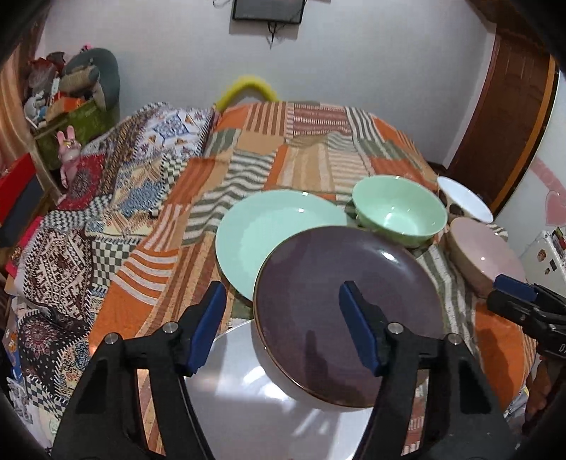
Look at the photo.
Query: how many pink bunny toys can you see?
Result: there's one pink bunny toy.
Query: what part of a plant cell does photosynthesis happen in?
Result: it happens in the chloroplasts.
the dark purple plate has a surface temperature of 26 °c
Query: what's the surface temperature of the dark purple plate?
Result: 26 °c
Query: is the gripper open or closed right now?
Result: it's open
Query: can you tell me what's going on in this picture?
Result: a black gripper is held over some plates and bowls laid out on a patchwork-covered bed, with stuffed toys off to the left and a wooden door on the right.
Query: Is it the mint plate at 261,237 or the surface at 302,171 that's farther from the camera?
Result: the surface at 302,171
